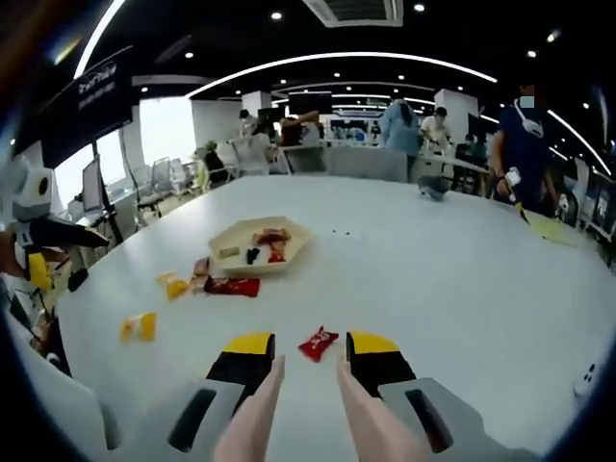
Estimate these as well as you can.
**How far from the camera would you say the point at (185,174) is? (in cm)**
365.2 centimetres

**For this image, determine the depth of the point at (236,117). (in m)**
5.605 metres

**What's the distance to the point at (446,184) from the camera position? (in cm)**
65.8 centimetres

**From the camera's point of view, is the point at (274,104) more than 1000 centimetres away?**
No

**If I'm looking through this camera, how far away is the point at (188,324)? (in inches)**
9.6 inches

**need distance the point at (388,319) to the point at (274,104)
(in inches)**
279.7 inches

